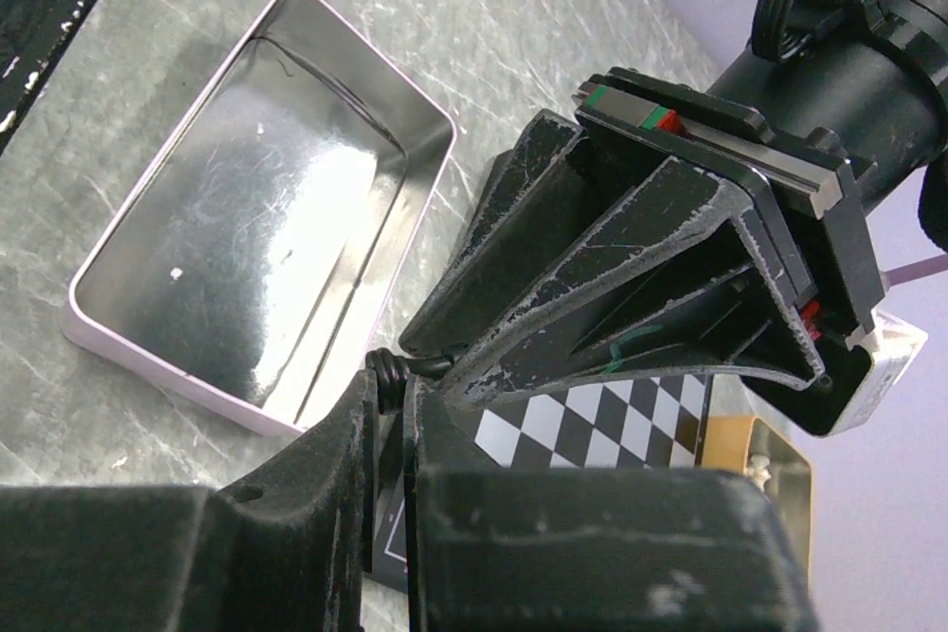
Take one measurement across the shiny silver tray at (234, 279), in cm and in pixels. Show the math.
Physical size ≈ 13.0 cm
Opposite edges: (162, 148), (386, 298)
Size in the image = √((386 - 162)² + (298 - 148)²) = 270 px
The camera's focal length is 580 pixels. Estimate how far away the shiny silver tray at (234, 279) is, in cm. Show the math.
Distance from the camera = focal length · physical size / size in the image = 580 · 13.0 / 270 = 27.9 cm
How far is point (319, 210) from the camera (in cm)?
31.5
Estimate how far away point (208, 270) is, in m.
0.274
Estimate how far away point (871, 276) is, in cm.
15.2
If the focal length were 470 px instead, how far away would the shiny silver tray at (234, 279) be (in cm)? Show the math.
Distance from the camera = focal length · physical size / size in the image = 470 · 13.0 / 270 = 22.6 cm
